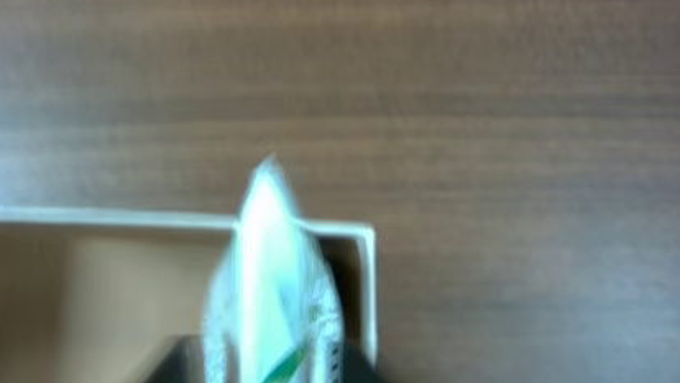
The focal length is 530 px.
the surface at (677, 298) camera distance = 29.4 cm
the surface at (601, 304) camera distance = 28.9 cm
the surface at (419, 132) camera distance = 29.0 cm
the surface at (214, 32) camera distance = 28.4 cm
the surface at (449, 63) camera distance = 29.8 cm
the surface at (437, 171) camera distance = 28.8 cm
